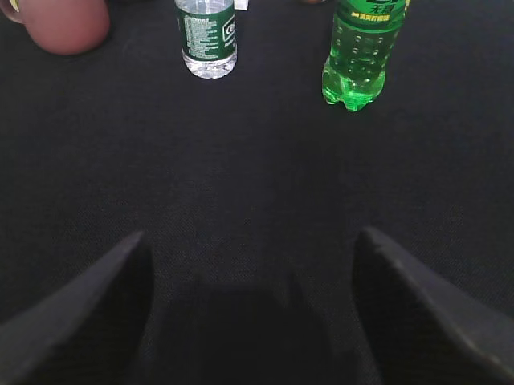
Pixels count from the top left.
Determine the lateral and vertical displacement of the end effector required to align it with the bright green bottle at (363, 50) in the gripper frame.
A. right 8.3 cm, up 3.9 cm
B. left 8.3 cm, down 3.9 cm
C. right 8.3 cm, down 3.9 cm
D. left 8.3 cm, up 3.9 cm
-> A
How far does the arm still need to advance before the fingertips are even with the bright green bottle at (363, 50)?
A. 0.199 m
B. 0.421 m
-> A
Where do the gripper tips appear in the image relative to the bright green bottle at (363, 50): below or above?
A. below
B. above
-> A
